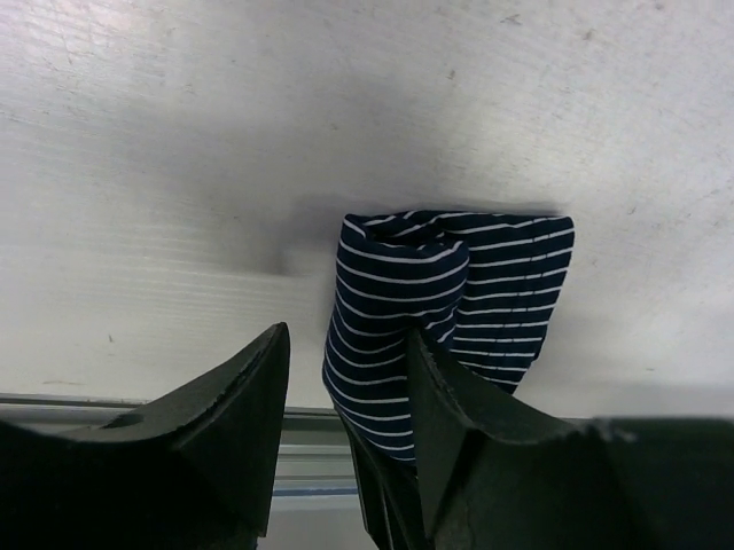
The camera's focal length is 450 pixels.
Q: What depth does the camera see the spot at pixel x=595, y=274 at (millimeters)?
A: 199
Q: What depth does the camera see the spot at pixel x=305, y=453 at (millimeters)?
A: 274
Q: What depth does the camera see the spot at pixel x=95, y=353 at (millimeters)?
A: 181
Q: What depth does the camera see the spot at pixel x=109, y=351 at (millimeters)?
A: 182
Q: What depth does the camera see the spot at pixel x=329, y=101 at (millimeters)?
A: 127
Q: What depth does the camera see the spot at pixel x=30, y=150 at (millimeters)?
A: 123
